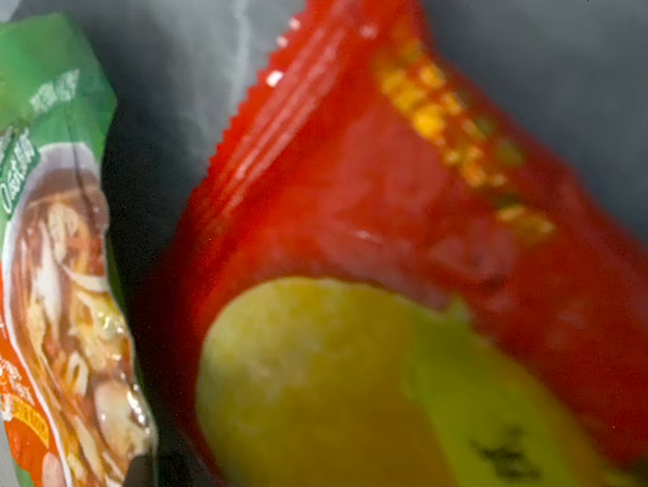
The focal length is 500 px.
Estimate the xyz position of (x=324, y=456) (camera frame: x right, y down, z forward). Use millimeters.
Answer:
(-1, 28, 77)

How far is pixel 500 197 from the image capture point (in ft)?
0.197

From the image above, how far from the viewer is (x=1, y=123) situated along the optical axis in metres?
0.089

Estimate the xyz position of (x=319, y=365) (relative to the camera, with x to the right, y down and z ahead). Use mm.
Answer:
(-2, 15, 73)

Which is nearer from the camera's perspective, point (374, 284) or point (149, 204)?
point (374, 284)

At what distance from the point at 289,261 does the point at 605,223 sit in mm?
33

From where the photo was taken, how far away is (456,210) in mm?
62

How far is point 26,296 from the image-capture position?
9.5 centimetres

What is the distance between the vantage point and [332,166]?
0.068 meters

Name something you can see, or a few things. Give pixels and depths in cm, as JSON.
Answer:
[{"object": "red sachet", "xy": [464, 264], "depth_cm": 6.3}, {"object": "green-orange sachet", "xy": [54, 239], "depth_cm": 8.7}]

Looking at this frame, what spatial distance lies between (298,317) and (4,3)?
0.344 ft

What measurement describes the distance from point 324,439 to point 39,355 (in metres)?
0.063

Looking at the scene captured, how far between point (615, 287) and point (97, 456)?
0.088 metres

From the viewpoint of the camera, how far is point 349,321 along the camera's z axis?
0.229 ft

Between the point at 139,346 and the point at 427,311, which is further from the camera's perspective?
the point at 139,346

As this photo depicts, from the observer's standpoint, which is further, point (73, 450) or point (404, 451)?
point (73, 450)

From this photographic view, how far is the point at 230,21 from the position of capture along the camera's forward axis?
0.078 metres

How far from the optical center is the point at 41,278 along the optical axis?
0.091 m
